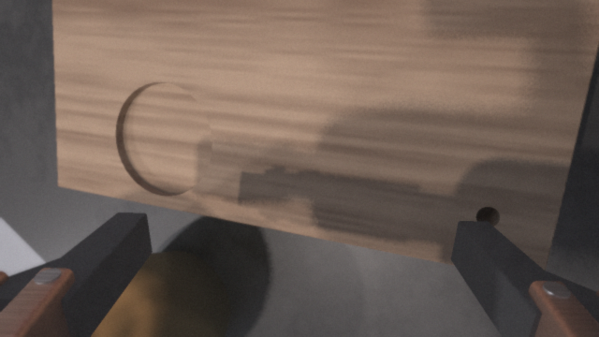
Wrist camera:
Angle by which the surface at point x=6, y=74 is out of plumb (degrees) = 90
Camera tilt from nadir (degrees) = 19
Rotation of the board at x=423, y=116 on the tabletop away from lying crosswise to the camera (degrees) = 6
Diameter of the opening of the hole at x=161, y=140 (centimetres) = 4.7
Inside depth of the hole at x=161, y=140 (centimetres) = 0.4
